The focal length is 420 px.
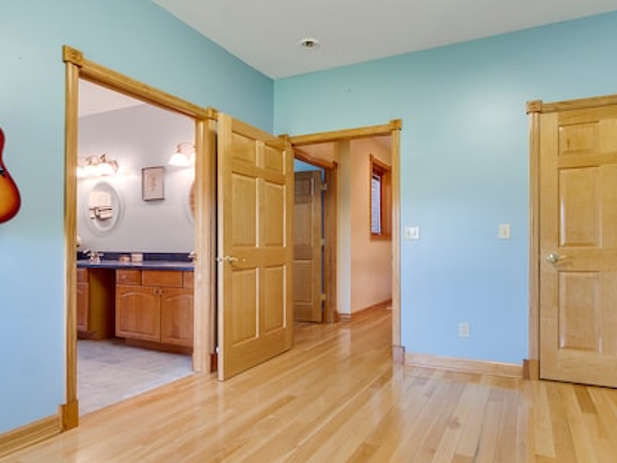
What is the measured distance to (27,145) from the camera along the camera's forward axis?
7.36 ft

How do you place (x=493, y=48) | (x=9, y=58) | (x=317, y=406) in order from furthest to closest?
1. (x=493, y=48)
2. (x=317, y=406)
3. (x=9, y=58)

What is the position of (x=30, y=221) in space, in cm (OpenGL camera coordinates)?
(-142, 5, -225)

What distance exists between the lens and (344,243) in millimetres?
5660

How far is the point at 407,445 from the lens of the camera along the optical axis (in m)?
2.12

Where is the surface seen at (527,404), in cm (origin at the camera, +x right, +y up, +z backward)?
(140, -110, -264)

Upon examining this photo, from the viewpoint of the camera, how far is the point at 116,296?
175 inches

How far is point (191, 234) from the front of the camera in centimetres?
480

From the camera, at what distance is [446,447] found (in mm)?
2095

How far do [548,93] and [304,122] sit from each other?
2.09 meters

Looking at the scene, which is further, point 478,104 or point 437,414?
point 478,104

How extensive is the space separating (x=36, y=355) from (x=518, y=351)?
3155 mm

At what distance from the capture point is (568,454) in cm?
199

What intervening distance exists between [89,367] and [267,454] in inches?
87.4

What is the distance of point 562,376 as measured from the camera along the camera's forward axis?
3.03 m

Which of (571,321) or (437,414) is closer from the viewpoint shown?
(437,414)

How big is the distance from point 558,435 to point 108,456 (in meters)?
2.28

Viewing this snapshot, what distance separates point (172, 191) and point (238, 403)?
287 cm

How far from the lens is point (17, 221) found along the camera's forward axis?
7.19 ft

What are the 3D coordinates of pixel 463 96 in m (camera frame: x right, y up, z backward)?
(1.27, 1.10, -3.40)

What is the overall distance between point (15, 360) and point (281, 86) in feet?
10.3

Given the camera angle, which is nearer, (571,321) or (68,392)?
(68,392)

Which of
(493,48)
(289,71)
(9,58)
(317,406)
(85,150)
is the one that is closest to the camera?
(9,58)
